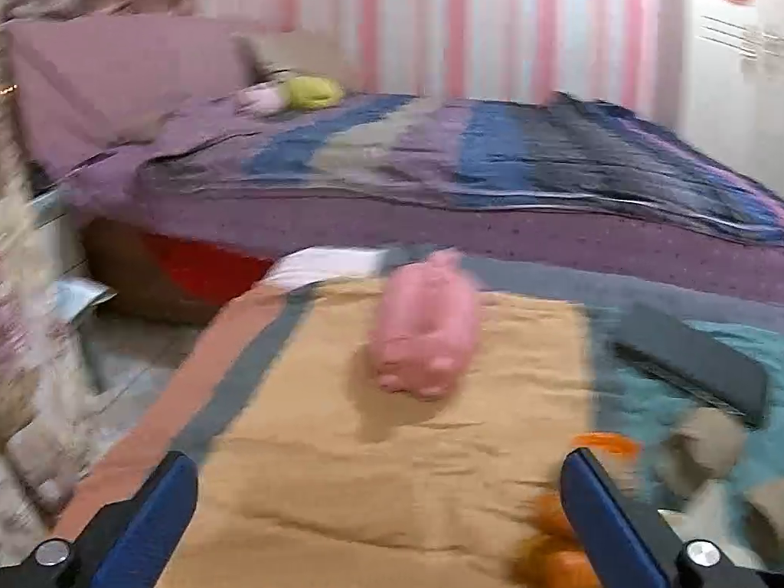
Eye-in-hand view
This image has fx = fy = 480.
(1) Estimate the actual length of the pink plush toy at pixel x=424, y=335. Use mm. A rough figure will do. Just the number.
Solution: 96
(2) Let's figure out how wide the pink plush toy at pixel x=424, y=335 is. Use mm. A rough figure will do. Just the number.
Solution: 68
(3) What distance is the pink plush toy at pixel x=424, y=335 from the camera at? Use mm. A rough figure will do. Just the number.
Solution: 294
